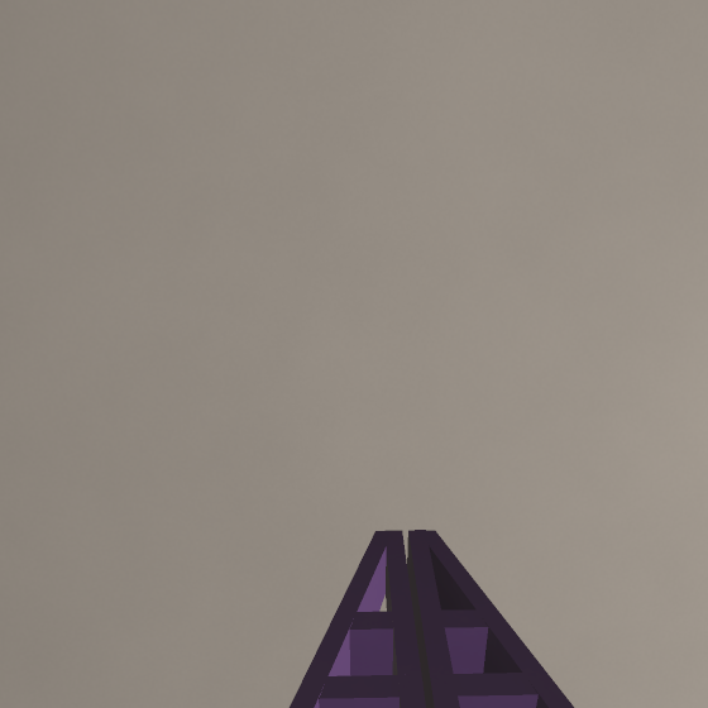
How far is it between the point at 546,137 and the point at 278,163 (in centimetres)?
5.5

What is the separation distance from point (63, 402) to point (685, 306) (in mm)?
134

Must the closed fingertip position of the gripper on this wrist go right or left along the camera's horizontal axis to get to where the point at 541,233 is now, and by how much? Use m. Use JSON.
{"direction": "right", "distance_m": 0.031}

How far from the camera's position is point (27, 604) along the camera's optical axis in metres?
0.132

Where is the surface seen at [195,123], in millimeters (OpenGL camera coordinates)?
(-32, 46, -120)

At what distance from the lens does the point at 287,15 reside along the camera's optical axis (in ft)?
0.389

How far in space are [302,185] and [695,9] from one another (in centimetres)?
8.8

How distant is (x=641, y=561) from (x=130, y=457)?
11.7cm

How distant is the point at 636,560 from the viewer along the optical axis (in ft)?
0.458

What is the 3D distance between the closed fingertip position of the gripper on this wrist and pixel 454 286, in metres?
0.055

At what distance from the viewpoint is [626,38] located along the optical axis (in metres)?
0.123

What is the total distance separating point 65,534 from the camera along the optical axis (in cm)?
13.0

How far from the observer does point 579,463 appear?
0.444 feet

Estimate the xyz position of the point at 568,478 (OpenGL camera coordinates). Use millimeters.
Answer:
(48, -28, -136)

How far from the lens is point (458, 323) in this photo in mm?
129

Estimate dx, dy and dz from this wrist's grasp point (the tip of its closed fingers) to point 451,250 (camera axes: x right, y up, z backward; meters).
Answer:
(0.012, 0.057, -0.020)

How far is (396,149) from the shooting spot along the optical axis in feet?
0.405

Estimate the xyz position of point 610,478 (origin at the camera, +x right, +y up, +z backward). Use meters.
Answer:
(0.058, -0.028, -0.136)

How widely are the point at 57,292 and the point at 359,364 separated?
2.50 inches

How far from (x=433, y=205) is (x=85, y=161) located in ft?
0.230

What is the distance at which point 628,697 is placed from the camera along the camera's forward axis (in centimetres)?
14.5
